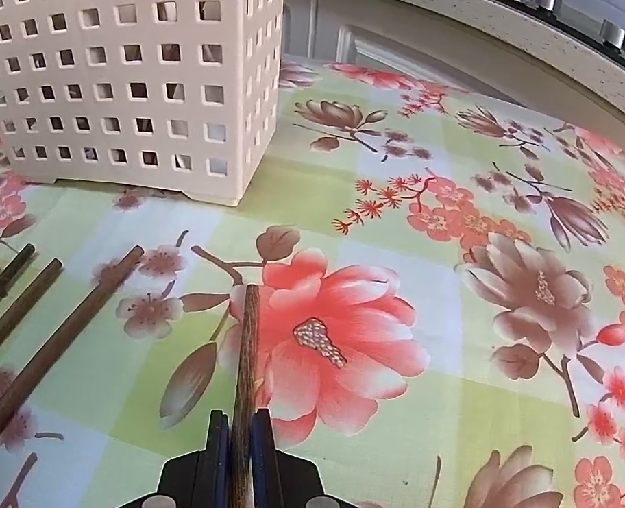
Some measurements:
Which one is more in the foreground, the spot at pixel (288,380) or the spot at pixel (230,256)? -> The spot at pixel (288,380)
Tell which is farther away: the spot at pixel (311,363) or the spot at pixel (51,493). -> The spot at pixel (311,363)
Report the depth value at the basket near (125,75). Use millimetres. -> 154 mm
What is the depth value of the chopstick near (247,349)? Use millimetres. -> 146 mm
what is distance of the spot at pixel (538,316) to the camera
Use millimetres. -> 179 mm
